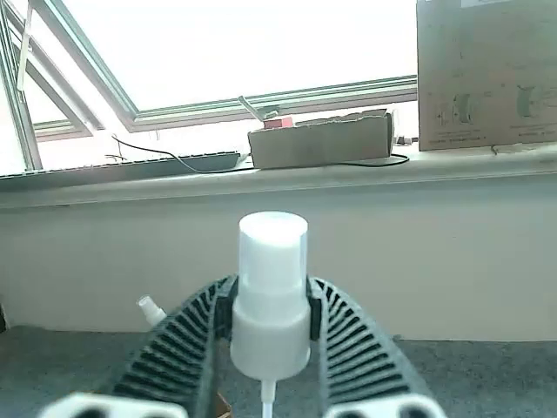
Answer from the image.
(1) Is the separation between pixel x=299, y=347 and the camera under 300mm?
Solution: Yes.
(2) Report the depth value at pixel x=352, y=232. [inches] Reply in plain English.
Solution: Pixel x=352, y=232 lies at roughly 21.3in from the camera.
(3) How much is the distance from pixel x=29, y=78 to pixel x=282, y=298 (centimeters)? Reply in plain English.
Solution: A straight line from pixel x=29, y=78 to pixel x=282, y=298 would be 102.8cm long.
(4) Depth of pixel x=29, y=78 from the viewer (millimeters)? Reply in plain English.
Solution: The camera is separated from pixel x=29, y=78 by 891mm.
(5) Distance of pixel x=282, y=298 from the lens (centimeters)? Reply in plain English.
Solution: Pixel x=282, y=298 has a depth from the camera of 11.2cm.
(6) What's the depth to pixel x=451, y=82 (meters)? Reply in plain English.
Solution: The distance between the lens and pixel x=451, y=82 is 0.481m.
